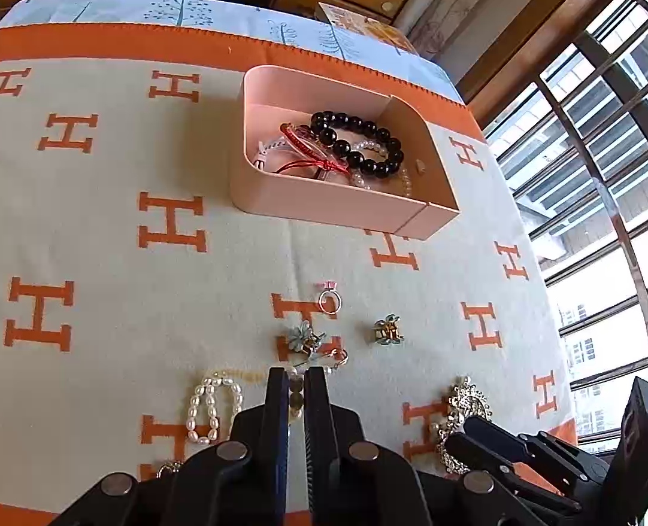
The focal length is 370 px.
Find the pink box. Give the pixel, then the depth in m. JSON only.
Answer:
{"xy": [333, 201], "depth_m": 0.260}

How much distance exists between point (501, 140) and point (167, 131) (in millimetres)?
965

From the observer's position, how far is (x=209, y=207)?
0.819ft

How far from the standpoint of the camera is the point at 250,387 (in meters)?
0.21

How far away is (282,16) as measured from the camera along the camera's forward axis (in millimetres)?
428

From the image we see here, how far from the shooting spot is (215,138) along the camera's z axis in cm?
28.0

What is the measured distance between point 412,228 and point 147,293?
0.703ft

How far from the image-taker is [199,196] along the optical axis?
9.87 inches

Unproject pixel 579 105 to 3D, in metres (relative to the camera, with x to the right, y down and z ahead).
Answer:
(0.606, -0.376, 0.651)

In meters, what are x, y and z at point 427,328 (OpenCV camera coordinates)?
(0.084, 0.051, 0.286)

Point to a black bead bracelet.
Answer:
(360, 139)

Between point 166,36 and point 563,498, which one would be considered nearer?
point 563,498

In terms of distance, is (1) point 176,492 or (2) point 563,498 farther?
(2) point 563,498

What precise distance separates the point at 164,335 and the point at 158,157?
137mm

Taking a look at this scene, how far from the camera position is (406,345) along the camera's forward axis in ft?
0.88

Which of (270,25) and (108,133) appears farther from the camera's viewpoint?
(270,25)

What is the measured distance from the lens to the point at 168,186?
0.799 ft

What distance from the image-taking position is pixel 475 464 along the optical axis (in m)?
0.21

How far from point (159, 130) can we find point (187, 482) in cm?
27.2
